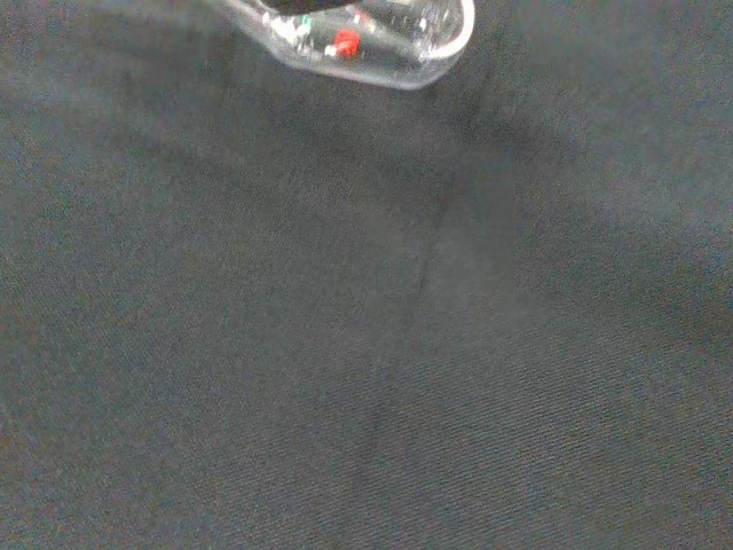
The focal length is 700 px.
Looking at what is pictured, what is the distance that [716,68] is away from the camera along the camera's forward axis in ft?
0.69

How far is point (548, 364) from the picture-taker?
172 mm

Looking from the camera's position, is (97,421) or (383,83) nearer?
(97,421)

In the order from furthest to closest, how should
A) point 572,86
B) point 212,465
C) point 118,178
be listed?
point 572,86, point 118,178, point 212,465

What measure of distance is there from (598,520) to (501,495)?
23 mm

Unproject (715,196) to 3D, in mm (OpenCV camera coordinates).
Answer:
(95, -22, 195)

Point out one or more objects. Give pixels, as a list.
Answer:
- clear weighing funnel [369,37]

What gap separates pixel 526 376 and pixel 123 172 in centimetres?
11.2

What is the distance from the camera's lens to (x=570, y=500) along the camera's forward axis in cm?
16.1

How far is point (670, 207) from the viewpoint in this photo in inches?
7.56

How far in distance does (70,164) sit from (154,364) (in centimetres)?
5.6

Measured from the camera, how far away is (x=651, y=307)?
7.12 inches

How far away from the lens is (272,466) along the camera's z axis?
0.16m

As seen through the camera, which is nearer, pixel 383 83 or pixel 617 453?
pixel 617 453

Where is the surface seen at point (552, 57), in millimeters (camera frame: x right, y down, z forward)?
(53, -64, 205)

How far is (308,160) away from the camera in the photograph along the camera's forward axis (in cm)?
18.4

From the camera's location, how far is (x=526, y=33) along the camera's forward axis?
207 millimetres

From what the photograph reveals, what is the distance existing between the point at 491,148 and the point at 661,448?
88 mm
